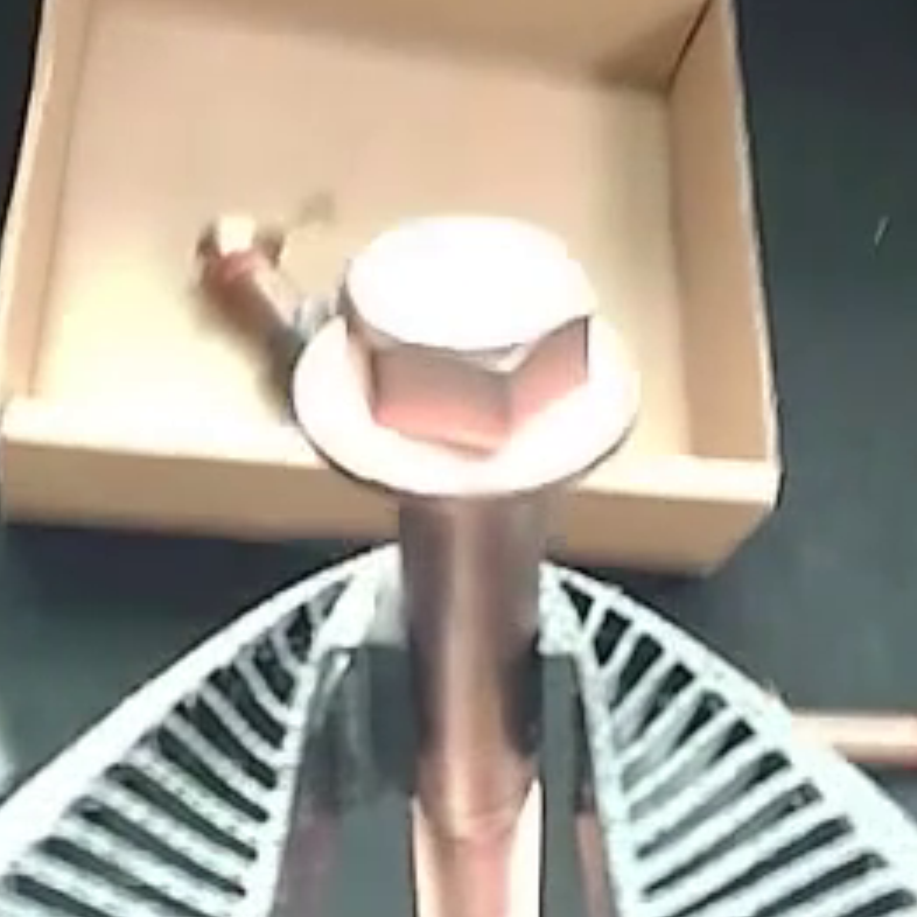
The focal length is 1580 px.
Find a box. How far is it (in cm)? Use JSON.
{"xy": [278, 29], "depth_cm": 39.0}
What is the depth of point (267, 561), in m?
0.32
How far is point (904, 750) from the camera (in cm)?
33.8
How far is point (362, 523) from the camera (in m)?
0.32
